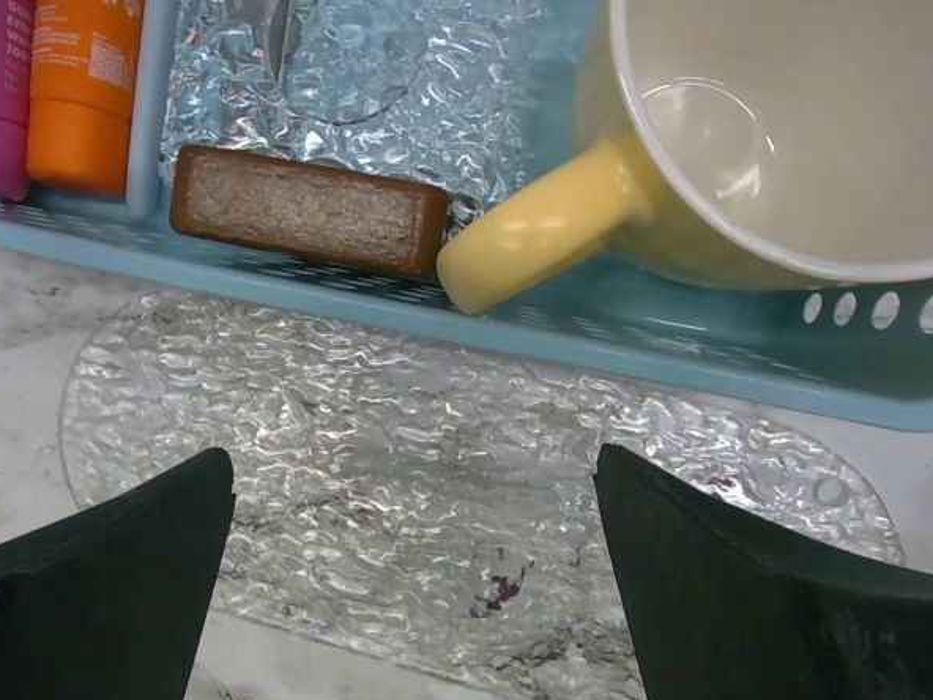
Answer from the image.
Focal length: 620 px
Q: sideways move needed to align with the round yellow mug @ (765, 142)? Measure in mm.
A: right 106 millimetres
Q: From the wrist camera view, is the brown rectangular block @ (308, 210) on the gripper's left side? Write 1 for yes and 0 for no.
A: 1
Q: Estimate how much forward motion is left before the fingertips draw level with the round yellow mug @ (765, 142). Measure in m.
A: 0.094 metres
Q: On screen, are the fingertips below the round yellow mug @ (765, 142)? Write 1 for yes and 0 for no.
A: 1
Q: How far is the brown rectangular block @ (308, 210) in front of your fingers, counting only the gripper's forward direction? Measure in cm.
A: 3.3 centimetres
